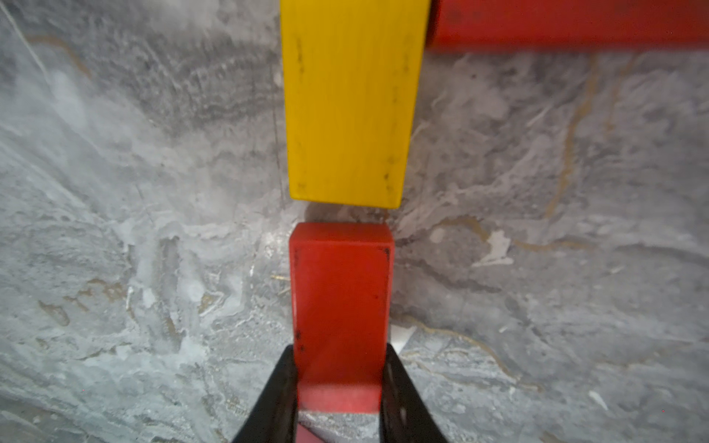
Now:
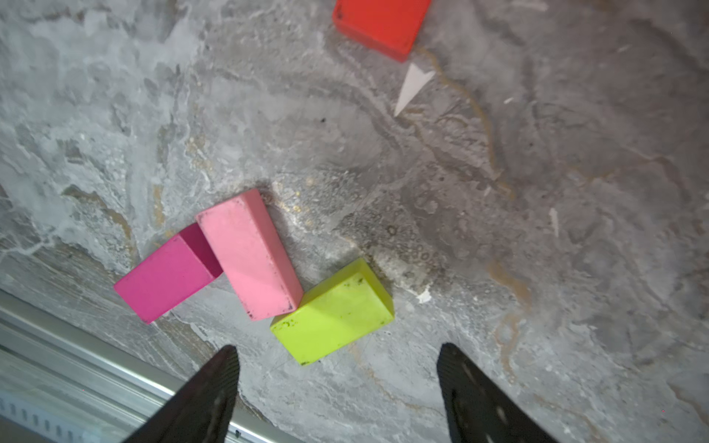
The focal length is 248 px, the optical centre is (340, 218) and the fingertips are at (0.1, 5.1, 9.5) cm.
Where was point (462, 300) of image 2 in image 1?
out of view
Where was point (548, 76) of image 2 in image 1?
[538, 305]
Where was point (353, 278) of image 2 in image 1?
out of view
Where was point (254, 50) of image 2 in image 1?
[249, 343]
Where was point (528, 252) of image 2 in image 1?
[579, 423]
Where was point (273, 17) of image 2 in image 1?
[254, 322]
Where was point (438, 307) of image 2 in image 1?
out of view
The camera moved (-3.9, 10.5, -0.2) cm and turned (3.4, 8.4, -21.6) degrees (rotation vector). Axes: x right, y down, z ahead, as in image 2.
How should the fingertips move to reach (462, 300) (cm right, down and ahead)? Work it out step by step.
Match in image 1: out of view, so can't triangulate
Depth ~ 12.8 cm
Right of the camera ~ 6.3 cm
Down from the camera ~ 3.9 cm
From the fingertips = (right, down, depth) - fingertips = (6.3, 3.9, 12.8) - (0.1, 5.1, 9.5) = (6.2, -1.2, 3.3) cm
If I closed now, would that point be between the fingertips? no
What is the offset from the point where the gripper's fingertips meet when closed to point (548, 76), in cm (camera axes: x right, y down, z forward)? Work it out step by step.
Match in image 1: (538, 305)
Lens distortion: small
With the camera's turn undone = (538, 305) rotated by (-3.4, -8.4, 21.6) degrees = (446, 370)
Parallax in y = 370 - 76 = 294 px
Pixels from centre = 370 - 218 = 152 px
Depth = (focal length * move down - pixels from centre * move ahead) / parallax = (248 * 10.5 - 152 * (-0.2)) / 294 = (2604 - (-30.4)) / 294 = 2634.4 / 294 = 9.0 cm
Right of the camera ~ 7.6 cm
Down from the camera ~ -4.8 cm
From the fingertips = (right, down, depth) - fingertips = (7.6, -4.8, 9.0) - (0.1, 5.1, 9.5) = (7.5, -9.9, -0.5) cm
If I closed now, would that point be between the fingertips? no
